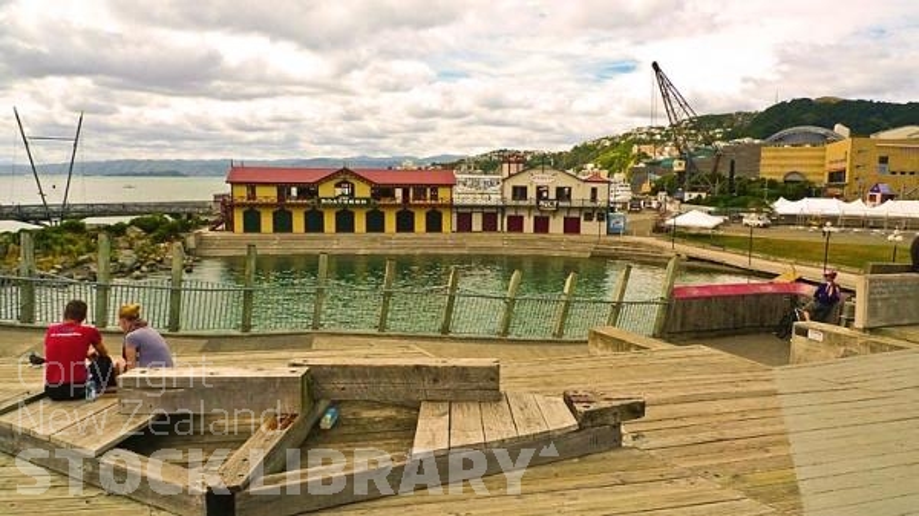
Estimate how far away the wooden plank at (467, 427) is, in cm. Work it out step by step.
Edge pixels: (467, 402), (467, 446)
Physical span: about 28.1 cm
Span in pixels = 446 - 402 = 44 px
Focal length: about 680 px
Distance from the camera = focal length * physical span / span in pixels = 680 * 28.1 / 44 = 434.3 cm
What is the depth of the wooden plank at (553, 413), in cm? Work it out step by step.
Edge pixels: (533, 396), (577, 428)
Physical span: about 36.7 cm
Span in pixels = sqrt((577 - 533)^2 + (428 - 396)^2) = 54 px
Distance from the camera = focal length * physical span / span in pixels = 680 * 36.7 / 54 = 462.1 cm
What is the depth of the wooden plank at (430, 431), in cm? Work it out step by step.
Edge pixels: (430, 401), (430, 452)
Physical span: about 31.5 cm
Span in pixels = 452 - 401 = 51 px
Distance from the camera = focal length * physical span / span in pixels = 680 * 31.5 / 51 = 420.0 cm
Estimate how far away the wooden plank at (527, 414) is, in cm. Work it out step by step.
Edge pixels: (520, 393), (533, 434)
Physical span: about 29.2 cm
Span in pixels = sqrt((533 - 520)^2 + (434 - 393)^2) = 43 px
Distance from the camera = focal length * physical span / span in pixels = 680 * 29.2 / 43 = 461.8 cm
